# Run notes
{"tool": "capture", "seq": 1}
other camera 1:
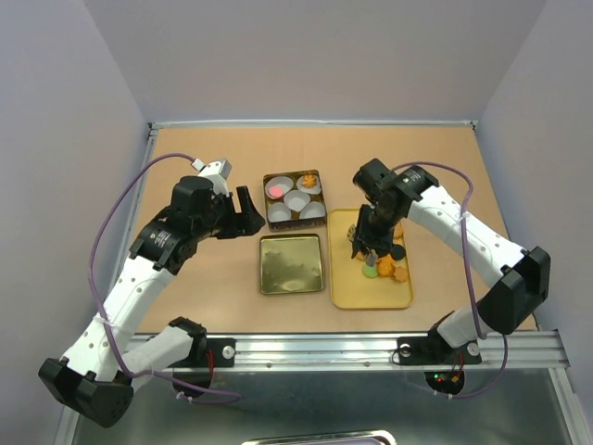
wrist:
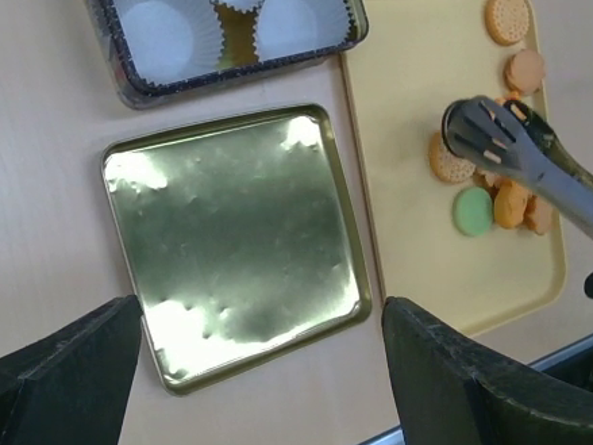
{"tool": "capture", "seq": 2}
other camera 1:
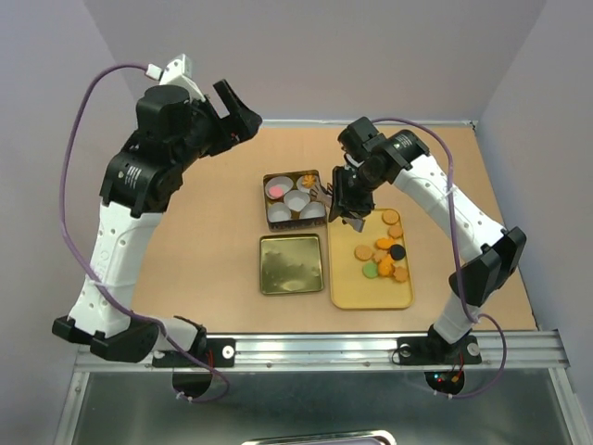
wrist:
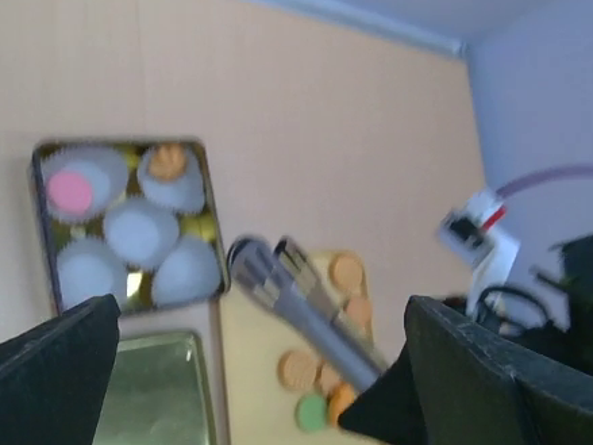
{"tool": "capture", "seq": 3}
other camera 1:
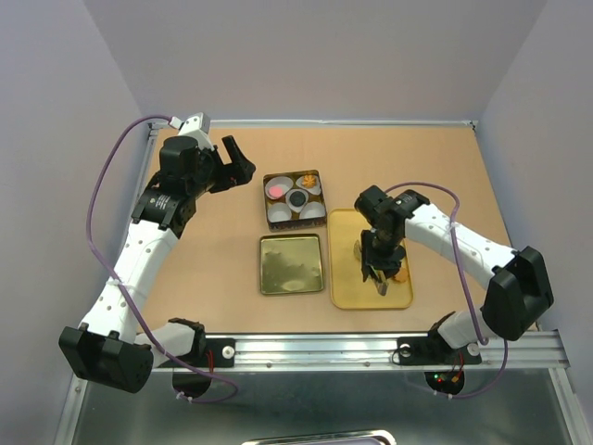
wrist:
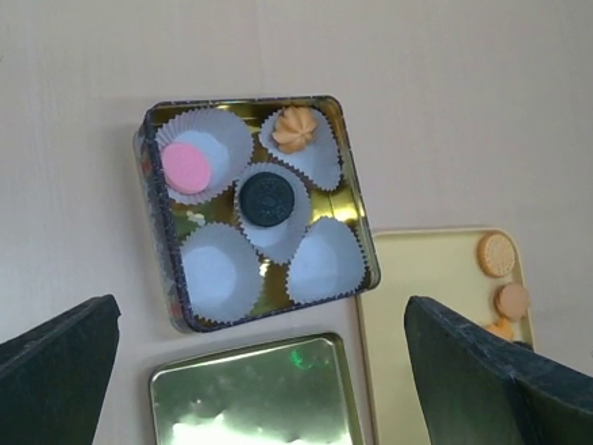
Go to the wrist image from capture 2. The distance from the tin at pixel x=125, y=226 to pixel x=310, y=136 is 0.299 metres.
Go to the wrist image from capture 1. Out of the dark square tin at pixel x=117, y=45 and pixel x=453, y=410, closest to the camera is pixel x=453, y=410.
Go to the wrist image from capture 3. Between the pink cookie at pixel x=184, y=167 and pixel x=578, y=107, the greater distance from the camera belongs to pixel x=578, y=107.
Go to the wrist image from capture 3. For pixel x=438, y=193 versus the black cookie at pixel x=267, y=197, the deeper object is pixel x=438, y=193.
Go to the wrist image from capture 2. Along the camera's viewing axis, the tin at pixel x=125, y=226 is 0.524 metres out.
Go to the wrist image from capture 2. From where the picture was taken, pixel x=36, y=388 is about 0.099 metres away.
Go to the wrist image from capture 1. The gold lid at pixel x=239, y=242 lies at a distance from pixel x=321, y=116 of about 0.116 metres.
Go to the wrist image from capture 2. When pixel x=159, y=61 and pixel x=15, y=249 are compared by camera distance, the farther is pixel x=159, y=61.
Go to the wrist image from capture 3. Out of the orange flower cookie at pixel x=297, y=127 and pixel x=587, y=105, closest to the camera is the orange flower cookie at pixel x=297, y=127.
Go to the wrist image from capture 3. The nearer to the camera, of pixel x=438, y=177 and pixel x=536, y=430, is pixel x=536, y=430.
